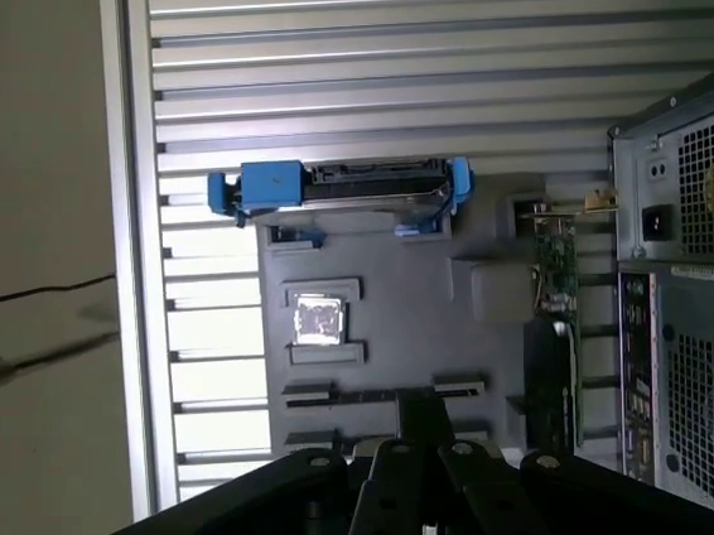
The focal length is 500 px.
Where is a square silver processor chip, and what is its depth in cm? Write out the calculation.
Location: (318, 313)
Opposite edges: (319, 295), (319, 345)
Size in the image = 345 - 295 = 50 px
Physical size ≈ 3.5 cm
Distance from the camera = focal length × physical size / size in the image = 500 × 3.5 / 50 = 35.0 cm
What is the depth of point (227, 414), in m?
0.38
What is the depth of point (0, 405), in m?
1.17
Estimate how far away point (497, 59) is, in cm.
37.5
